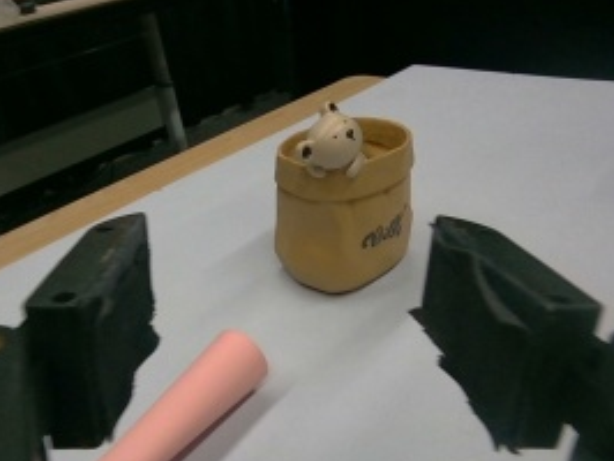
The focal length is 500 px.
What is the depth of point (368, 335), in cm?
26.0
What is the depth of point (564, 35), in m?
0.701
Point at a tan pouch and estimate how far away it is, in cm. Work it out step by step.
Position in the image: (345, 208)
Opposite edges: (279, 196), (410, 201)
Apparent size = √((410 - 279)² + (201 - 196)²) = 131 px
True size ≈ 7.4 cm
Distance = focal length × true size / apparent size = 500 × 7.4 / 131 = 28.2 cm
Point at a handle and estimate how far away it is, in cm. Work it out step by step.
Position in the image: (165, 425)
Opposite edges: (141, 421), (178, 458)
Apparent size = √((178 - 141)² + (458 - 421)²) = 52 px
True size ≈ 2.2 cm
Distance = focal length × true size / apparent size = 500 × 2.2 / 52 = 21.2 cm
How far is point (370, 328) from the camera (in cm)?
26.4
